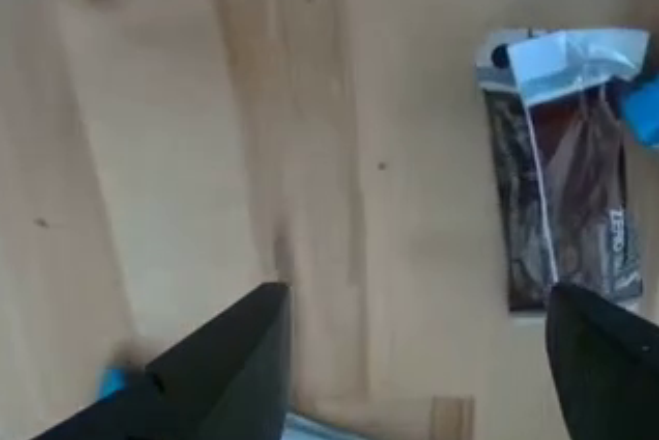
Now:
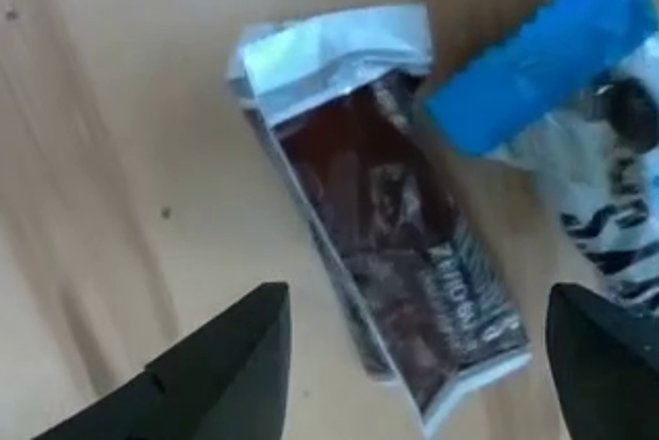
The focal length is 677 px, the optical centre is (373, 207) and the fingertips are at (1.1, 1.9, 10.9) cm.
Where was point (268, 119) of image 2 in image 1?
[524, 102]
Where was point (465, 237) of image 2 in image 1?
[628, 205]
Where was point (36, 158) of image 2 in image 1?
[292, 110]
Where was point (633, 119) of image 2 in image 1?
out of view
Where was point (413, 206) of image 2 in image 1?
[604, 177]
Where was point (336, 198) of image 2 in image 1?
[553, 166]
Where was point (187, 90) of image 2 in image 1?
[429, 70]
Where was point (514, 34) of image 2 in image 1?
out of view
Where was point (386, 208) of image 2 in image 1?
[586, 177]
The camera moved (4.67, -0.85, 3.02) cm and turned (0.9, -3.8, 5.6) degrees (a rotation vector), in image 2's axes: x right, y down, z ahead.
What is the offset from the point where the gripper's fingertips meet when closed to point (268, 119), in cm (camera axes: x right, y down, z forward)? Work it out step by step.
In image 1: (524, 102)
Lens distortion: small
With the camera's turn undone = (524, 102) rotated by (-0.9, 3.8, -5.6) degrees = (561, 95)
Parallax in x = 561 - 268 = 293 px
Pixels from centre = 561 - 373 = 188 px
Depth = (focal length * move right - pixels from centre * move ahead) / parallax = (677 * 4.67 - 188 * 3.02) / 293 = (3161.59 - 567.76) / 293 = 2593.83 / 293 = 8.9 cm
Right of the camera = (x - centre x) * depth / focal length = (268 - 373) * 8.9 / 677 = -1.4 cm
Down from the camera = (y - centre y) * depth / focal length = (119 - 207) * 8.9 / 677 = -1.2 cm
From the fingertips = (right, down, depth) - fingertips = (-1.4, -1.2, 8.9) - (1.1, 1.9, 10.9) = (-2.5, -3.1, -2.0) cm
Between the fingers? no
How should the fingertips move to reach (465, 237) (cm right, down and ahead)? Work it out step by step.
In image 1: (628, 205)
Lens distortion: small
With the camera's turn undone = (628, 205) rotated by (-0.9, 3.8, -5.6) degrees = (680, 188)
Parallax in x = 680 - 465 = 215 px
Pixels from centre = 680 - 373 = 307 px
Depth = (focal length * move right - pixels from centre * move ahead) / parallax = (677 * 4.67 - 307 * 3.02) / 215 = (3161.59 - 927.14) / 215 = 2234.45 / 215 = 10.4 cm
Right of the camera = (x - centre x) * depth / focal length = (465 - 373) * 10.4 / 677 = 1.4 cm
Down from the camera = (y - centre y) * depth / focal length = (237 - 207) * 10.4 / 677 = 0.5 cm
From the fingertips = (right, down, depth) - fingertips = (1.4, 0.5, 10.4) - (1.1, 1.9, 10.9) = (0.3, -1.4, -0.5) cm
Between the fingers? maybe
